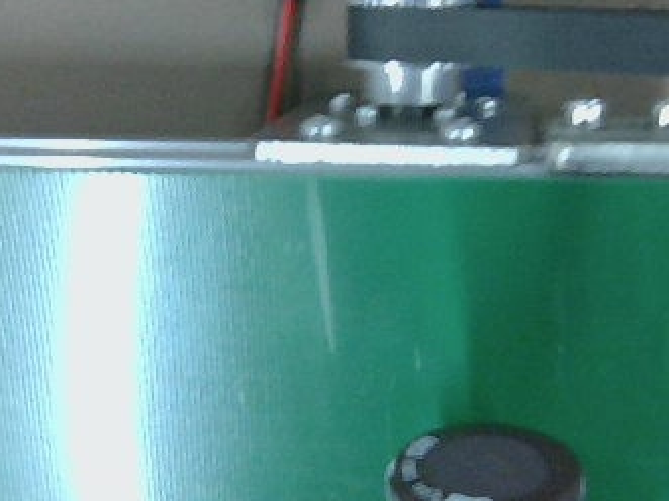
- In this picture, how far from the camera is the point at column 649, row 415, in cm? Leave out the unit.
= 16.5
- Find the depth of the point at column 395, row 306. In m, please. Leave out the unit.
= 0.166
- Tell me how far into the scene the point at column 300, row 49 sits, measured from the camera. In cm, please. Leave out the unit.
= 22.3
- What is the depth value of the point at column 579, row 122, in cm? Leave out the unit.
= 15.4
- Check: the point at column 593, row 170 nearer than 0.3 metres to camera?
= yes
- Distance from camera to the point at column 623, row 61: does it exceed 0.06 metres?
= yes
